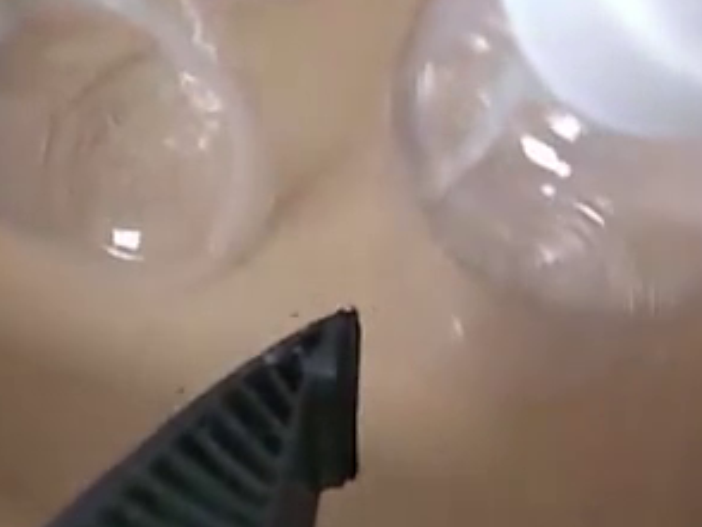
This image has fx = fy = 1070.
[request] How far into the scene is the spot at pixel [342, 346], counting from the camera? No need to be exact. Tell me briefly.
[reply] From where the picture was taken, the spot at pixel [342, 346] is about 12 centimeters away.
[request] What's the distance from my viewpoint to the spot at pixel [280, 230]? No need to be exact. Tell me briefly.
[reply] Measured from the camera, the spot at pixel [280, 230] is 19 centimeters away.
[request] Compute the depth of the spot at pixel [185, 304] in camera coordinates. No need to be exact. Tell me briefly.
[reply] Seen from the camera, the spot at pixel [185, 304] lies at a depth of 19 centimeters.
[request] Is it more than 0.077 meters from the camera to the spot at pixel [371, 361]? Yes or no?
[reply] Yes
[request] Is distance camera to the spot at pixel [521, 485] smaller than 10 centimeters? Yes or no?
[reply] No
